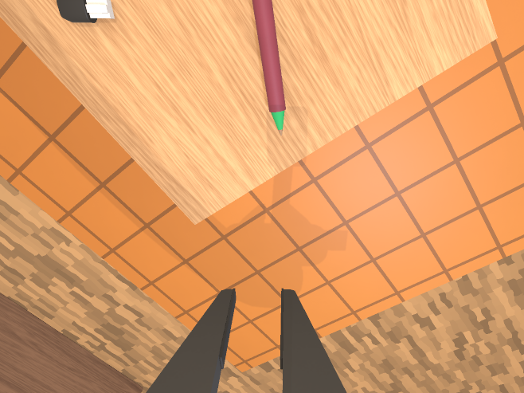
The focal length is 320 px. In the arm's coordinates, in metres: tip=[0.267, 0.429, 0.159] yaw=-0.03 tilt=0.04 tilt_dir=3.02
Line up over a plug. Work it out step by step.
Plug: at (85, 10)
Where the gripper would land: (283, 140)
Offset right in the picture ≈ -0.142 m
Offset up in the picture ≈ 0.097 m
Picture right, in the arm's axes = (cos(yaw), sin(yaw)) = (cos(-0.03), sin(-0.03)) = (1.000, -0.030)
Picture up, in the arm's axes = (-sin(yaw), cos(yaw)) = (0.030, 1.000)
Move = offset right × picture right + offset up × picture up = -0.142 × (1.000, -0.030) + 0.097 × (0.030, 1.000) = (-0.139, 0.101) m
Target = tip + move = (0.267, 0.429) + (-0.139, 0.101) = (0.128, 0.530) m
Distance to move = √((-0.139)² + 0.101²) = 0.172 m
Lined up to begin with (within 0.02 m)? 0.172 ≥ 0.02, so no
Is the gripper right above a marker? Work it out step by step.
Marker: at (270, 60)
Where the gripper would land: (283, 140)
Offset right in the picture ≈ -0.009 m
Offset up in the picture ≈ 0.066 m
Picture right, in the arm's axes = (cos(yaw), sin(yaw)) = (cos(-0.03), sin(-0.03)) = (1.000, -0.030)
Picture up, in the arm's axes = (-sin(yaw), cos(yaw)) = (0.030, 1.000)
Move = offset right × picture right + offset up × picture up = -0.009 × (1.000, -0.030) + 0.066 × (0.030, 1.000) = (-0.007, 0.066) m
Target = tip + move = (0.267, 0.429) + (-0.007, 0.066) = (0.260, 0.495) m
Distance to move = √((-0.007)² + 0.066²) = 0.066 m
Lined up (within 0.02 m)? 0.066 ≥ 0.02, so no
